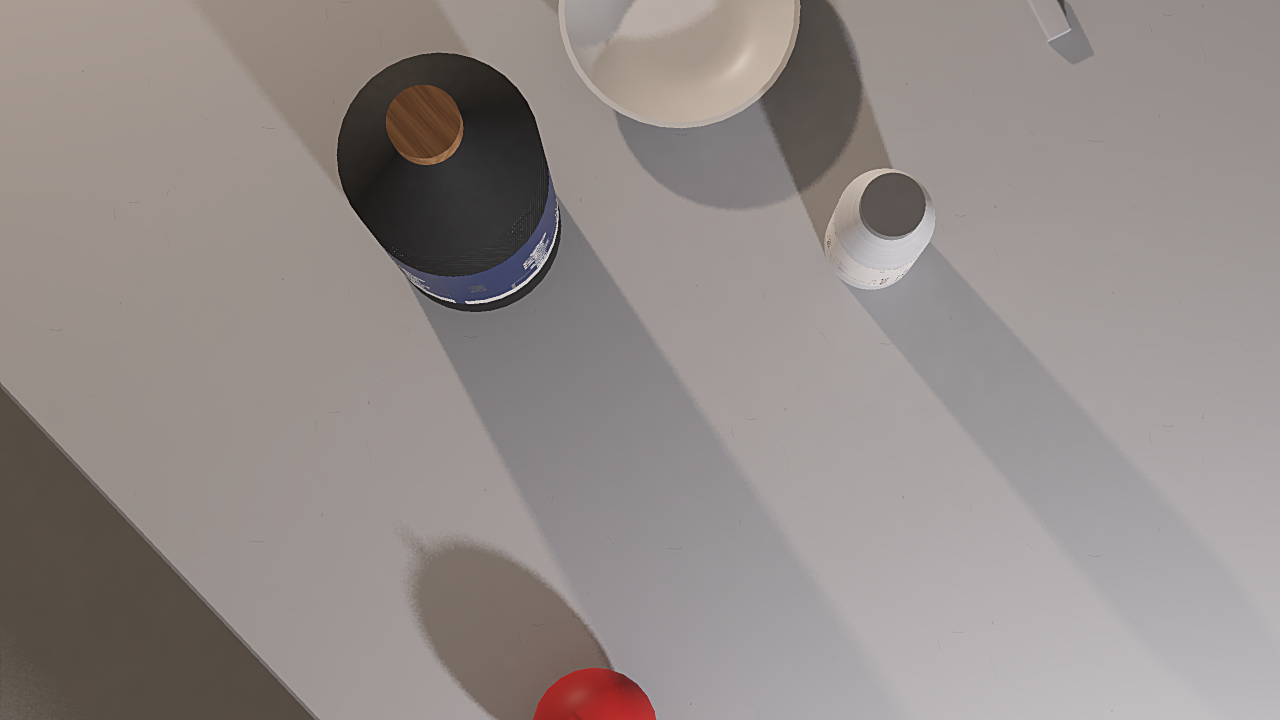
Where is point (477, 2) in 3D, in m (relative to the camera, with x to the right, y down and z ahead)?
(-0.084, -0.185, 1.411)

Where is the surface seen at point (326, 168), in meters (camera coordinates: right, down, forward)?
(-0.162, -0.099, 1.404)

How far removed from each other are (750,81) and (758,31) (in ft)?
0.095

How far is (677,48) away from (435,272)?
239 millimetres

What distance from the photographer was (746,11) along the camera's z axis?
55.31 inches

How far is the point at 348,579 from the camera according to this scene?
1.386 metres

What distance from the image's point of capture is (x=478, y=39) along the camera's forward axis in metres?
1.409

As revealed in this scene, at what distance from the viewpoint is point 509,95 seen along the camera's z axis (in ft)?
3.810

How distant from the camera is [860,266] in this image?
51.97 inches

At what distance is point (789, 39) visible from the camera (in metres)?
1.383

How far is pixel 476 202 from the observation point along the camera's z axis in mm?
1142

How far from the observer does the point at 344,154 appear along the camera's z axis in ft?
3.811

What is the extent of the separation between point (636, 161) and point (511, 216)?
0.249 m

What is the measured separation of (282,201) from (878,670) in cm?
38.8

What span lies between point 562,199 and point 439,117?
31.4cm

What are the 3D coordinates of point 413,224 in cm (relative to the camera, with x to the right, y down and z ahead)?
(-9.6, -5.7, 114.9)

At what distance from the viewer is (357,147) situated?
45.21 inches

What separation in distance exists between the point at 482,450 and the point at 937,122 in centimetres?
28.9
